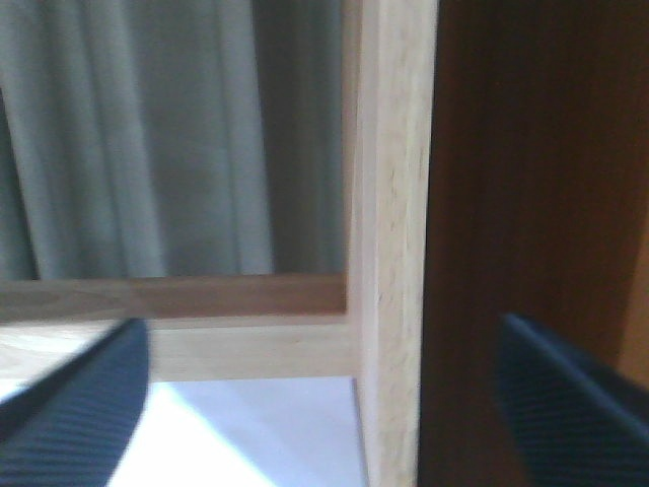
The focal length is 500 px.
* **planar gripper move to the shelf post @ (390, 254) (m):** 0.021 right, 0.007 up
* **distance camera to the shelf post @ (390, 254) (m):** 0.157
